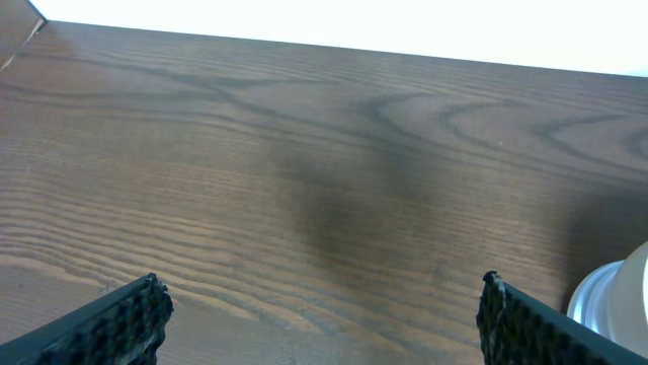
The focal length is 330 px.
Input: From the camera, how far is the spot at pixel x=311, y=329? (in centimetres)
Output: Estimated at 28.8 centimetres.
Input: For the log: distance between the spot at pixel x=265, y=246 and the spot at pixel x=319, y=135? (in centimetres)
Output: Approximately 14.0 centimetres.
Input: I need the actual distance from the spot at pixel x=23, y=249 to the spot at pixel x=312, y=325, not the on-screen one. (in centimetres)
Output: Close to 30.7 centimetres.
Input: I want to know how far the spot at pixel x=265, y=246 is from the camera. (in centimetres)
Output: Estimated at 32.3 centimetres.
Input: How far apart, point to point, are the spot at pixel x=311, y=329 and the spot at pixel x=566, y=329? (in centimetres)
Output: They're about 25.0 centimetres apart.
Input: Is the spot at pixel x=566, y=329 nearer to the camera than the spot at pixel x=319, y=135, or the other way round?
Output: The spot at pixel x=566, y=329 sits closer.
